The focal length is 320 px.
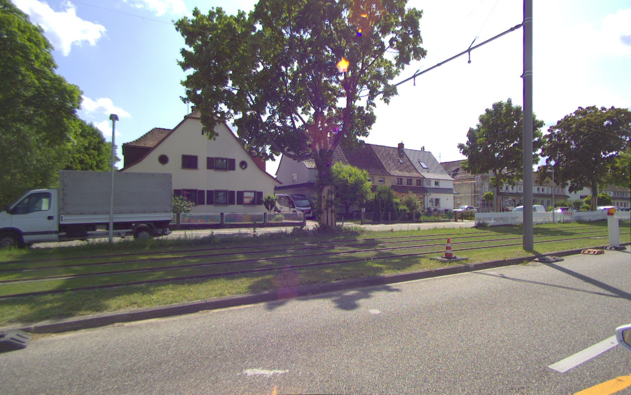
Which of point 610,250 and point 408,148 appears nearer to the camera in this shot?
point 610,250

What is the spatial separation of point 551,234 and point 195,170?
2503cm

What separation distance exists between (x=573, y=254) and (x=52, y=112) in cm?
1820

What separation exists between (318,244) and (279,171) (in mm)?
32901

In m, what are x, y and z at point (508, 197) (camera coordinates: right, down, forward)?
(29.59, -0.42, 50.18)

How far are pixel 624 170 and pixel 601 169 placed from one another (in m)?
8.95

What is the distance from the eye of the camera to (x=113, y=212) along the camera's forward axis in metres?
12.5

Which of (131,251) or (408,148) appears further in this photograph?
(408,148)

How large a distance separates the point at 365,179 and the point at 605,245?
2551 cm

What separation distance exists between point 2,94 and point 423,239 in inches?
708

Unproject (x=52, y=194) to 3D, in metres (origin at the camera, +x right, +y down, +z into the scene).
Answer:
(-9.61, -0.19, 11.71)

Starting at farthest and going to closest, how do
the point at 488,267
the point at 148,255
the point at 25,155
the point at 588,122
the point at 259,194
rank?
the point at 588,122
the point at 259,194
the point at 25,155
the point at 148,255
the point at 488,267

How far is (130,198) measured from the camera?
12837mm

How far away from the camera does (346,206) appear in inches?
1435

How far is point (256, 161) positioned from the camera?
1176 inches

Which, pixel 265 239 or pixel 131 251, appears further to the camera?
pixel 265 239

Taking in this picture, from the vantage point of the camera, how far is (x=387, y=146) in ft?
163

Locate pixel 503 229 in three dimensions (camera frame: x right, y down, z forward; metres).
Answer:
(11.32, 1.74, 19.72)

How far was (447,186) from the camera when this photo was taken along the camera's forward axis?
5014cm

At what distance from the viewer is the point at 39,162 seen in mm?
17628

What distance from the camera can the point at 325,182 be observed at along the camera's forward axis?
17.7 meters

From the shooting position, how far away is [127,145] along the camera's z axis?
2619 cm

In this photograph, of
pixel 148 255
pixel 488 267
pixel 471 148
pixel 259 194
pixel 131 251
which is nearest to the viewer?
pixel 488 267
